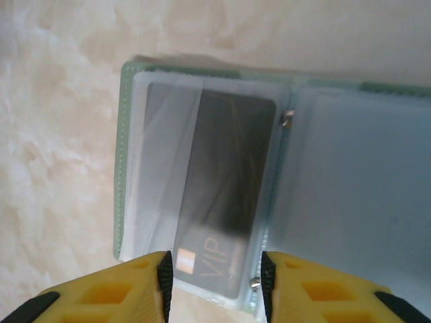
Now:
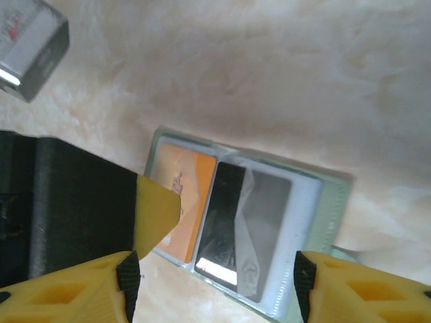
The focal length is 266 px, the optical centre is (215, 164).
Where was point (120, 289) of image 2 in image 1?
on the gripper
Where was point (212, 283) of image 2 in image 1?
out of view
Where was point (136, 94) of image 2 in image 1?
[56, 34]
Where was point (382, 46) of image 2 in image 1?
out of view
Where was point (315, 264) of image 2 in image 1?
on the gripper
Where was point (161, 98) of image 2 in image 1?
[99, 45]
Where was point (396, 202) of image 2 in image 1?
out of view
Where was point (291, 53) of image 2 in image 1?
out of view
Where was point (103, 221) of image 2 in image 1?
moved
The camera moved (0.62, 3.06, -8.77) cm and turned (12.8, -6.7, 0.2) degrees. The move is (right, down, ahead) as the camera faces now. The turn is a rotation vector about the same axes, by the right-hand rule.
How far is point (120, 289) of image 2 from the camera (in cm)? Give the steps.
In image 1: it moves with the camera, so can't triangulate
Estimated depth ≈ 7.7 cm
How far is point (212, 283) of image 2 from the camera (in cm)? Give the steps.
In image 1: out of view, so can't triangulate
Estimated depth ≈ 19.6 cm
